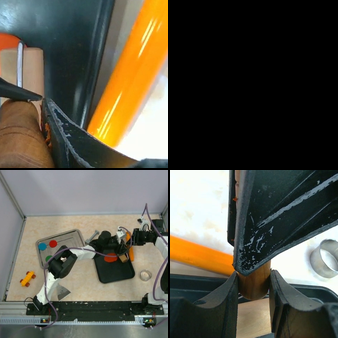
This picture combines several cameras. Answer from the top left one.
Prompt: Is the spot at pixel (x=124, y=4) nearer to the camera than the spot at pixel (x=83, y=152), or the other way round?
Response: In the depth comparison of the spot at pixel (x=83, y=152) and the spot at pixel (x=124, y=4), the closer one is the spot at pixel (x=83, y=152).

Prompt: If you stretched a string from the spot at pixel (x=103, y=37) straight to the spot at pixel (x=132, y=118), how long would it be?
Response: The distance of the spot at pixel (x=103, y=37) from the spot at pixel (x=132, y=118) is about 7.4 centimetres.

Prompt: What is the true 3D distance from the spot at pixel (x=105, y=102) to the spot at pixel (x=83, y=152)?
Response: Between the spot at pixel (x=105, y=102) and the spot at pixel (x=83, y=152), the distance is 16.9 centimetres.

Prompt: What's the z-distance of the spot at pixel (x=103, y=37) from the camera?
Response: Looking through the camera, the spot at pixel (x=103, y=37) is about 23.9 centimetres away.

